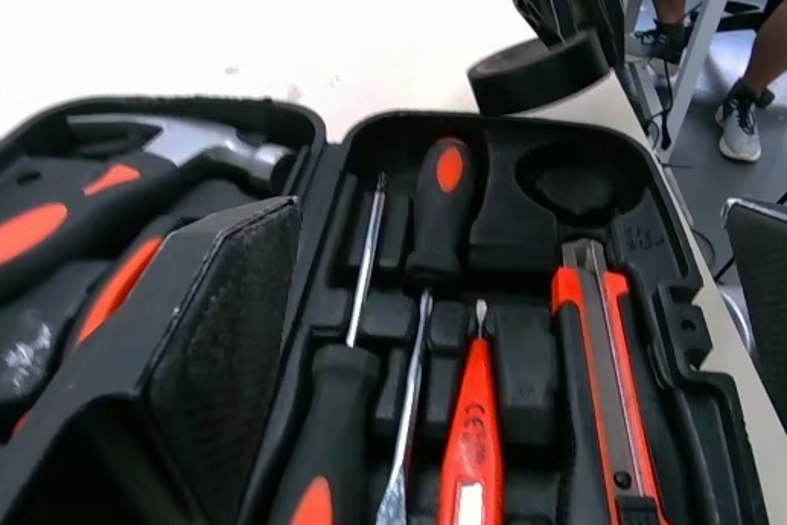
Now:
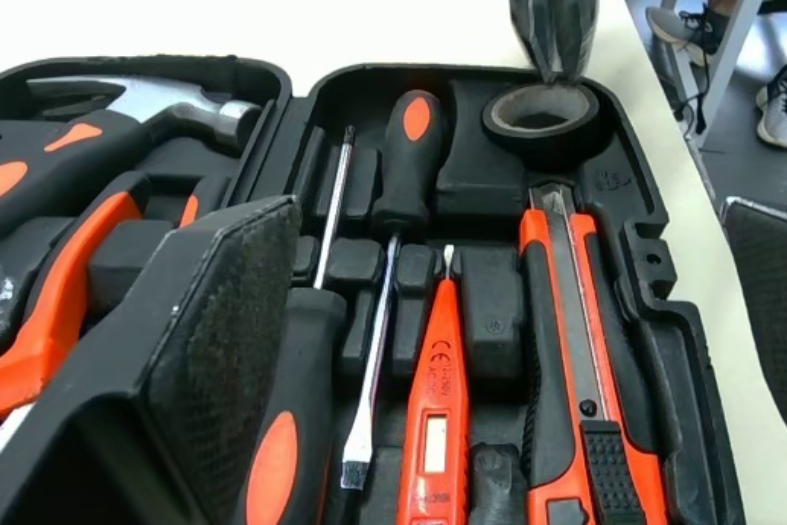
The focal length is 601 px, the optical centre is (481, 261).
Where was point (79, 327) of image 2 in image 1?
hidden
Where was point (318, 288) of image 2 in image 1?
[352, 345]
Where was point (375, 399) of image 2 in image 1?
[408, 461]
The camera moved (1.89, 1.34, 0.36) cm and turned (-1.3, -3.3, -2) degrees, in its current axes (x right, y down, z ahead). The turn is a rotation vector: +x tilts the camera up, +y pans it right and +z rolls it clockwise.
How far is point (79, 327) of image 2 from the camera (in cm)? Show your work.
Match in image 1: hidden, so can't triangulate
Depth: about 17.9 cm
